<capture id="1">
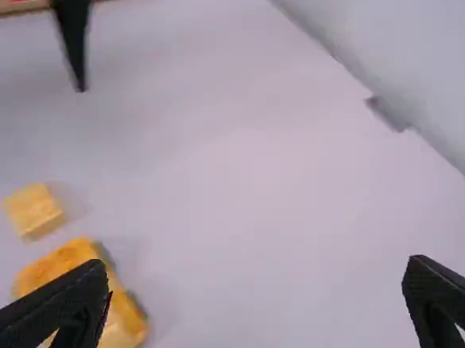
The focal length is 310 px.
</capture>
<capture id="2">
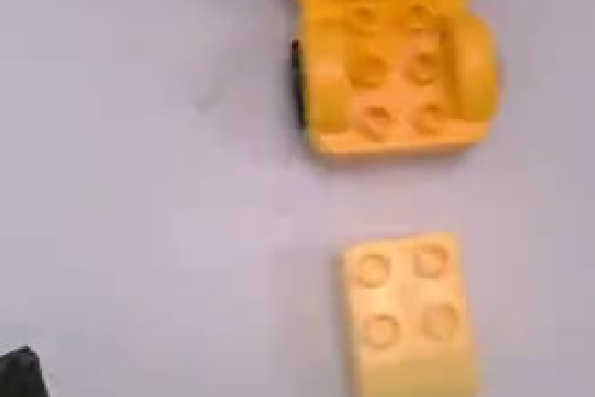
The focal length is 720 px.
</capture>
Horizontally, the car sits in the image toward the right.
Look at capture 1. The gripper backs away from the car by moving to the right.
